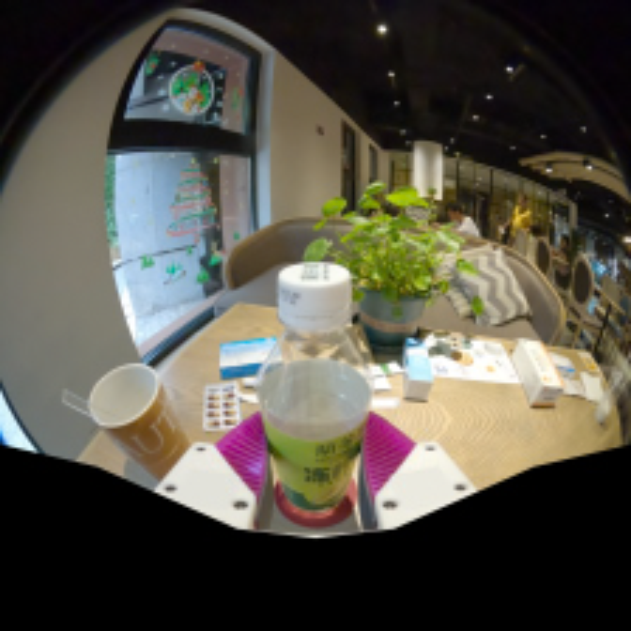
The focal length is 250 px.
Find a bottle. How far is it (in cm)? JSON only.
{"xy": [314, 390], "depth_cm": 9.2}
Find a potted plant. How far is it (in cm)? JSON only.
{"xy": [392, 260], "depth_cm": 37.3}
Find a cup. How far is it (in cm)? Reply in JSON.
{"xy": [130, 401], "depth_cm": 19.8}
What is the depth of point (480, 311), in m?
0.438
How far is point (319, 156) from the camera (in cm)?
230.6
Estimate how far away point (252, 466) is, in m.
0.084
